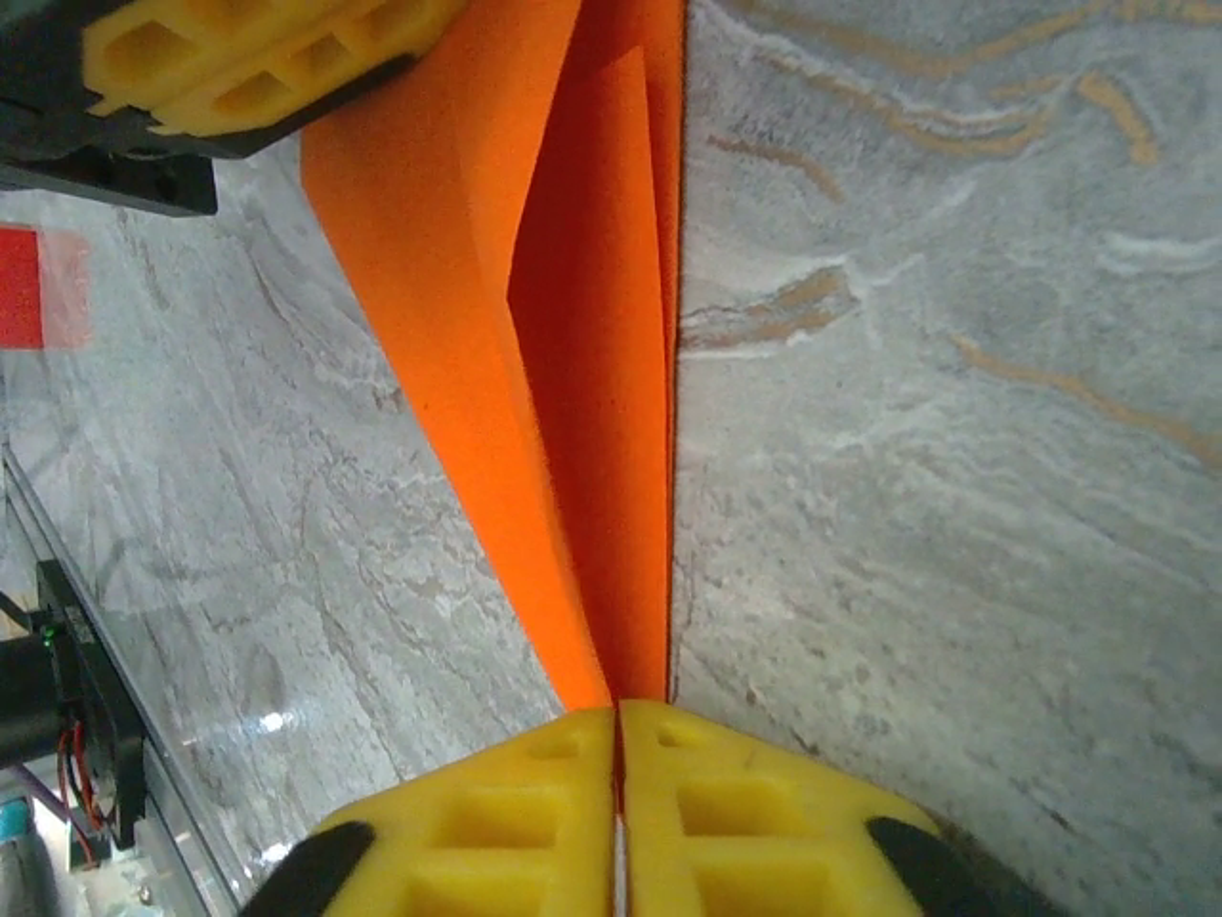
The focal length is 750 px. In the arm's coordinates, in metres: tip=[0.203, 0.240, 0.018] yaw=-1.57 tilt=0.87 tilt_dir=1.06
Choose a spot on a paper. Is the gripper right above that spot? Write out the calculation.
Paper: pixel (575, 383)
Going straight down, the gripper lands at: (651, 728)
Offset right in the image ≈ -0.007 m
Offset up in the image ≈ 0.045 m
Image right, in the arm's axes = (cos(yaw), sin(yaw)) = (cos(-1.57), sin(-1.57)) = (0.001, -1.000)
Image up, in the arm's axes = (-sin(yaw), cos(yaw)) = (1.000, 0.001)
Move = offset right * image right + offset up * image up = -0.007 * (0.001, -1.000) + 0.045 * (1.000, 0.001) = (0.045, 0.007) m
New position = tip + move = (0.203, 0.240) + (0.045, 0.007) = (0.248, 0.247) m
Distance to move = sqrt(0.045^2 + 0.007^2) = 0.046 m
Lined up (within 0.02 m)? 0.046 >= 0.02, so no
